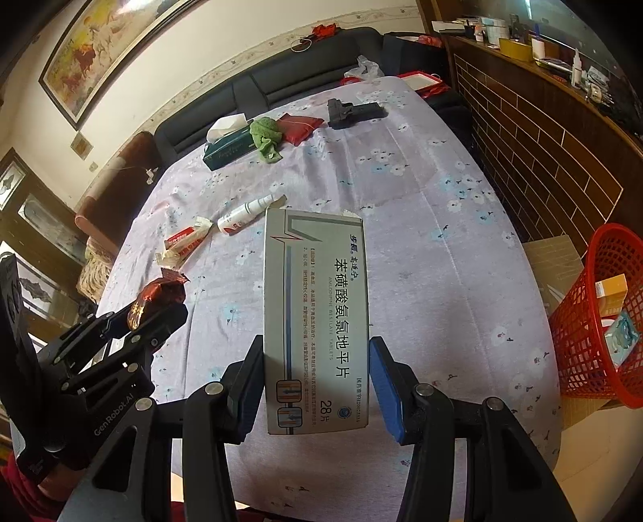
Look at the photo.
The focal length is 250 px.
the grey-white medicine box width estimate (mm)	46
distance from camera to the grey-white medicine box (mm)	104
